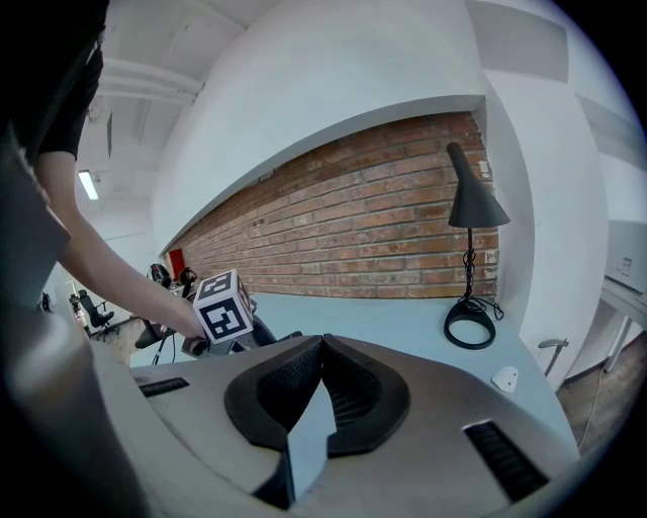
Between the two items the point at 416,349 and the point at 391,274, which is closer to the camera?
the point at 416,349

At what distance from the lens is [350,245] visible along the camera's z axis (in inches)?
24.36

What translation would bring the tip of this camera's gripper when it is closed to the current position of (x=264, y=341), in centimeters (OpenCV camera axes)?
(-11.7, 11.2, 17.8)

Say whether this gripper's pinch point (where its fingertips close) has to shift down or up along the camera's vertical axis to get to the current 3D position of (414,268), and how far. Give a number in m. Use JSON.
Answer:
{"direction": "up", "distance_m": 0.028}

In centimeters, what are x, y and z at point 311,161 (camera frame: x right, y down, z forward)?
(-5.4, -44.3, 60.3)

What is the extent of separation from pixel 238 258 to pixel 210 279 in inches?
36.03

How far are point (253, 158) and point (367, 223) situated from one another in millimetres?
584

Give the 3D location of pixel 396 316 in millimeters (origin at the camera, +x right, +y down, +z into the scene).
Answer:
(241, 180, 464)

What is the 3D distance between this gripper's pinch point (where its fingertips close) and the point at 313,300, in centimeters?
62.7

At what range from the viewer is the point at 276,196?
735 millimetres

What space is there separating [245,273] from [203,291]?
914 millimetres

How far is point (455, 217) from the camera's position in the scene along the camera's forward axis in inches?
10.71

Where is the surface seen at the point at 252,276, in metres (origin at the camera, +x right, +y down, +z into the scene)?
(-0.485, 0.101, 0.976)

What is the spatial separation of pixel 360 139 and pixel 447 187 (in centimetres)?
36.6

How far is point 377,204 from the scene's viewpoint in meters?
0.532

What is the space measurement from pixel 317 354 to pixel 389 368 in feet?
0.167

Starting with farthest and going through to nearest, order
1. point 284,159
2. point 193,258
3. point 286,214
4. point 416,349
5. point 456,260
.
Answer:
point 193,258 → point 286,214 → point 284,159 → point 456,260 → point 416,349

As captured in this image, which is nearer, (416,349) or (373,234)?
(416,349)

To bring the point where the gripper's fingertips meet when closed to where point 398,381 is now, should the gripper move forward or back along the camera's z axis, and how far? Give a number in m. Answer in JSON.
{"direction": "back", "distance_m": 0.056}

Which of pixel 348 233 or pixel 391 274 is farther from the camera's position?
pixel 348 233

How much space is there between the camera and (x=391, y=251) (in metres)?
0.547

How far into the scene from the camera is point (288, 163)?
0.657 meters

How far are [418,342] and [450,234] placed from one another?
1.231 feet

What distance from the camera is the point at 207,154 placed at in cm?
76.1

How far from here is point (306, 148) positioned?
20.67 inches

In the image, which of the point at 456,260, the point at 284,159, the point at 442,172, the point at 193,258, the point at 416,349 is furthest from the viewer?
the point at 193,258

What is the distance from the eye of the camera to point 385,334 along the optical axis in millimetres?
395
